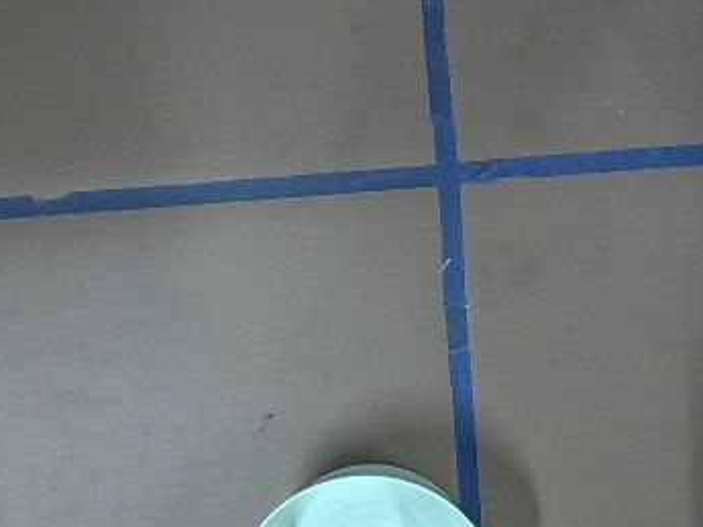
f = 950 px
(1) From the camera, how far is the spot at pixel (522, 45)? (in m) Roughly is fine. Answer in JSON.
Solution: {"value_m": 0.42}
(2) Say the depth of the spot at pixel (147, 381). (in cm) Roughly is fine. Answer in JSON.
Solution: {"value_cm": 46}
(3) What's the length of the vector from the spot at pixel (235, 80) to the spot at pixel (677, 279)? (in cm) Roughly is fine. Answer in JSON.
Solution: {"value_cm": 22}
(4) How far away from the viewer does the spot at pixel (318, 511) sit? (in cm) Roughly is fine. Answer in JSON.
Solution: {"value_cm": 46}
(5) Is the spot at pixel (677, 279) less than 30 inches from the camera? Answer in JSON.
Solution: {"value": true}
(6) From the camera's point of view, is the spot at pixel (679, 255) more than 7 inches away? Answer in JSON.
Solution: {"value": true}
